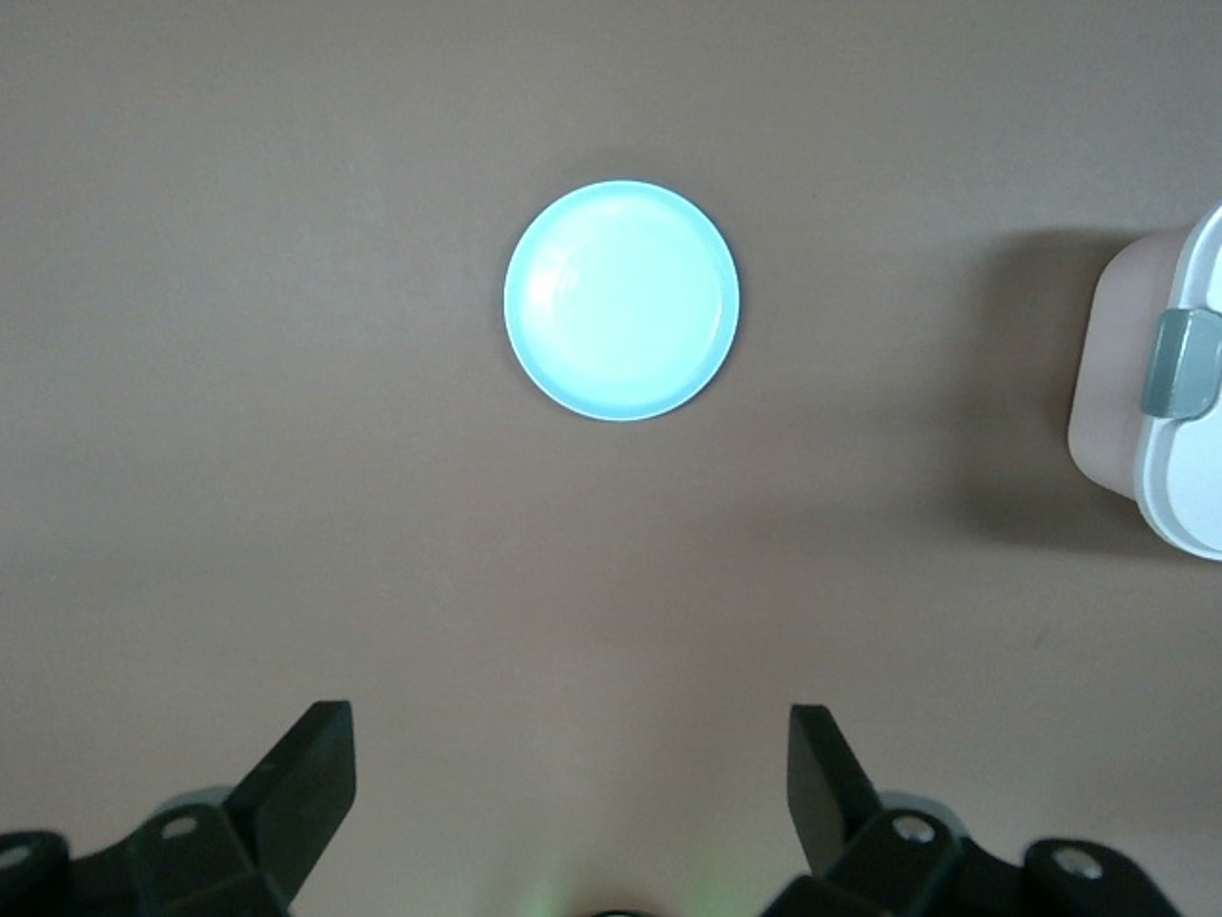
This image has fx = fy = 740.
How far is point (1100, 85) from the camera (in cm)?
55.3
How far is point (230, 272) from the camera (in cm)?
61.3
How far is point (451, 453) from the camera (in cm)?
63.1
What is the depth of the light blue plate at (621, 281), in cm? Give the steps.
Actual span ≈ 18.5 cm
Opposite edges: (621, 182), (621, 419)
Span in pixels = 419 - 182 = 237 px
Depth = focal length × actual span / span in pixels = 740 × 18.5 / 237 = 57.8 cm
